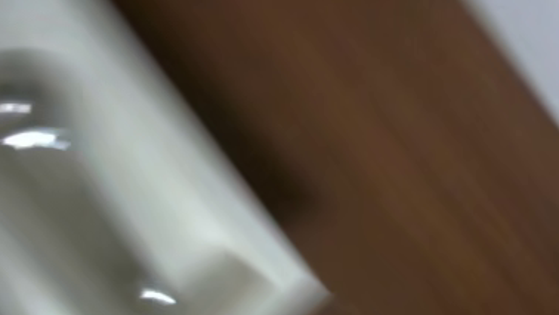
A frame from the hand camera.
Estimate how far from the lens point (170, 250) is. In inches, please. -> 12.3 inches
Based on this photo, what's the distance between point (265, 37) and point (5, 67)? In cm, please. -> 16.9 centimeters
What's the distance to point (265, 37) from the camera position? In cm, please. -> 33.5 centimeters
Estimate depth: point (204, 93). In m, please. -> 0.325 meters
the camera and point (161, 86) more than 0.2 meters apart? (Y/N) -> Y
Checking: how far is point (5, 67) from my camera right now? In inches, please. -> 11.8 inches
